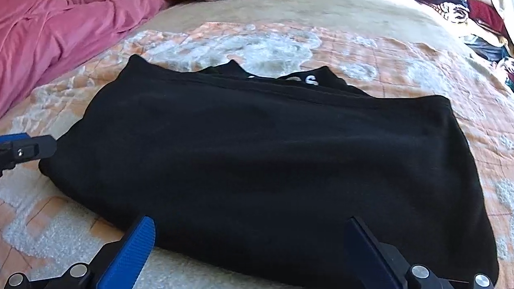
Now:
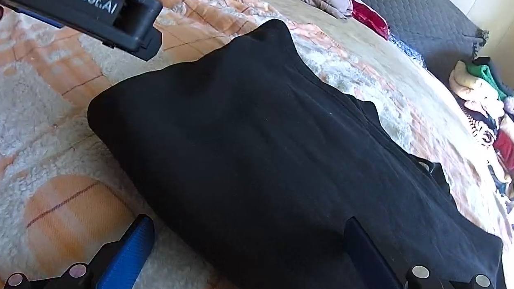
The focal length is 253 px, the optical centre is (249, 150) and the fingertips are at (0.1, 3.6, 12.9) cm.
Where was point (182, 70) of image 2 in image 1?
[83, 127]
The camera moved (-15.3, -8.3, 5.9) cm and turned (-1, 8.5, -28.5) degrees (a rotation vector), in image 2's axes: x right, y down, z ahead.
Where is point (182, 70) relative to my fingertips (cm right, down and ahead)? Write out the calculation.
In image 1: (83, 127)
Lens distortion: too large to triangulate
Depth ~ 14.7 cm
Right of the camera ~ -4.2 cm
Down from the camera ~ -4.9 cm
Offset = (right, down, depth) - fingertips = (-4.2, -4.9, 14.7) - (0.1, 3.6, 12.9) = (-4.3, -8.5, 1.8) cm
Is that point where the fingertips would close? no
